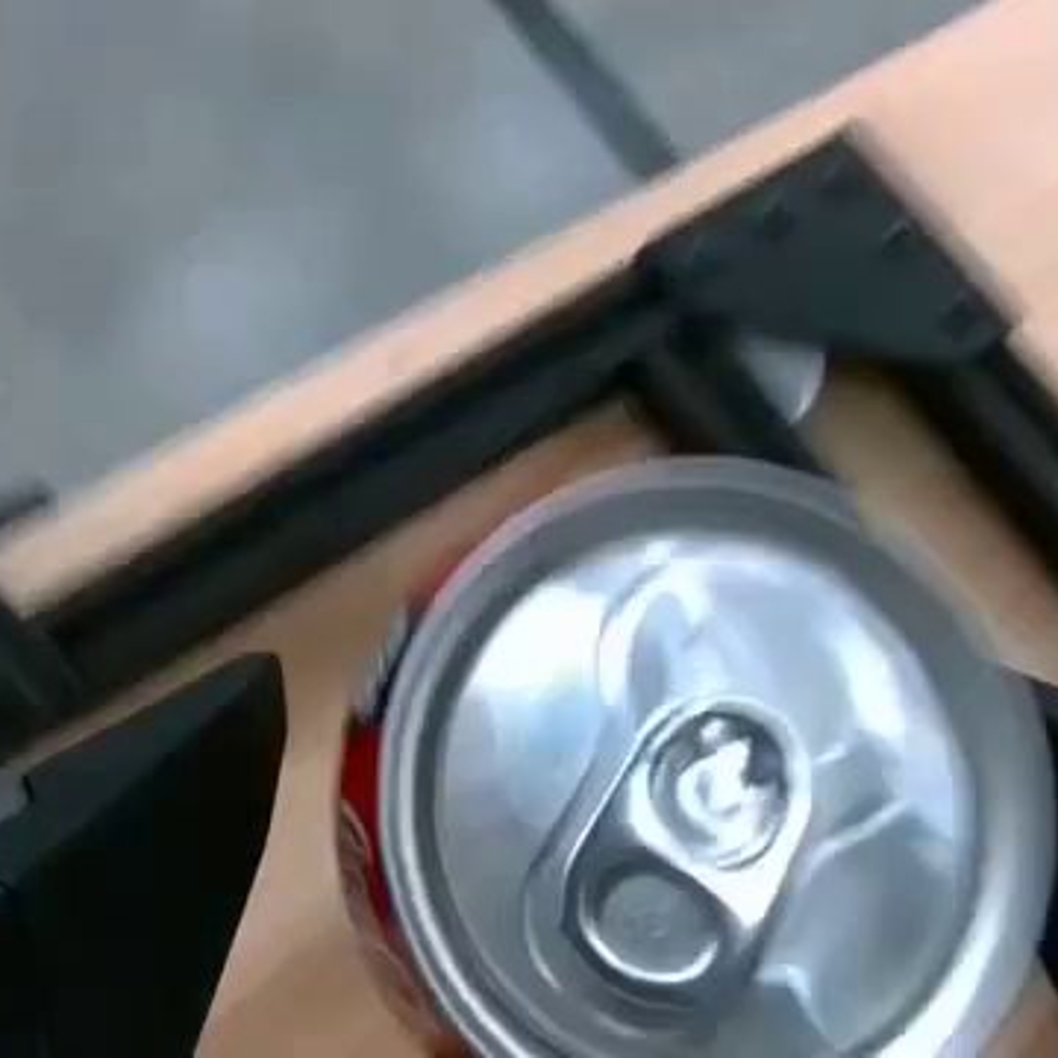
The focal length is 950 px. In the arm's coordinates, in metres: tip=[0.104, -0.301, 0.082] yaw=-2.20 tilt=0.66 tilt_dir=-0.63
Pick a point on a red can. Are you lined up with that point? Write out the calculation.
Red can: at (692, 771)
Spot straight below the gripper: (639, 688)
Gap right in the image ≈ 0.002 m
Gap up in the image ≈ -0.011 m
Image right, in the arm's axes = (cos(yaw), sin(yaw)) = (cos(-2.20), sin(-2.20)) = (-0.589, -0.808)
Image up, in the arm's axes = (-sin(yaw), cos(yaw)) = (0.808, -0.589)
Move = gap right * image right + gap up * image up = 0.002 * (-0.589, -0.808) + (-0.011) * (0.808, -0.589) = (-0.010, 0.005) m
New position = tip + move = (0.104, -0.301) + (-0.010, 0.005) = (0.094, -0.296) m
Length of the move = sqrt((-0.010)^2 + 0.005^2) = 0.011 m
Lined up (within 0.02 m)? 0.011 < 0.02, so yes
